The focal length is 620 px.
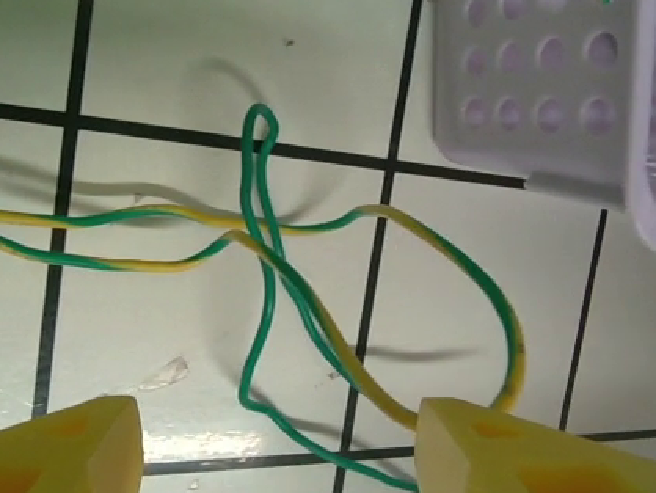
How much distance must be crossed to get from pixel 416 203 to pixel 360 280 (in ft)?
0.10

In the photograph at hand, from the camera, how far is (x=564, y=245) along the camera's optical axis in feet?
0.80

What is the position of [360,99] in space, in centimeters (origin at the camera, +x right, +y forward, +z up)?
(1.0, 19.3, 4.6)

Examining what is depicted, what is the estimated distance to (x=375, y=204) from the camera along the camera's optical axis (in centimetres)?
20.3

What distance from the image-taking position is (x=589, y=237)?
25.0 centimetres

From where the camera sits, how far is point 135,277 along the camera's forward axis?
0.567 ft

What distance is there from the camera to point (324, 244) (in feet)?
0.65

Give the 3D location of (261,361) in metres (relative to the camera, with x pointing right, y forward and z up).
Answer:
(-0.021, 0.196, -0.036)

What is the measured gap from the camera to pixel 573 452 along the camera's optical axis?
0.08 metres

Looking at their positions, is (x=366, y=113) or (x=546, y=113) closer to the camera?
(x=546, y=113)

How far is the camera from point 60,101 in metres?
0.15

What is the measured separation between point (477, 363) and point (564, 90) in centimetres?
11.8

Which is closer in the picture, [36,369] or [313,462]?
[36,369]

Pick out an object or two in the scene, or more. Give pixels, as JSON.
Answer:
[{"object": "cables", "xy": [242, 225]}]

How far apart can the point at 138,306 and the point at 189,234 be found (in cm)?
2.5

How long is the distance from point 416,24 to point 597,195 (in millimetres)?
85

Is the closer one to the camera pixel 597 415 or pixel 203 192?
pixel 203 192

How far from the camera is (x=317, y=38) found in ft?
0.60
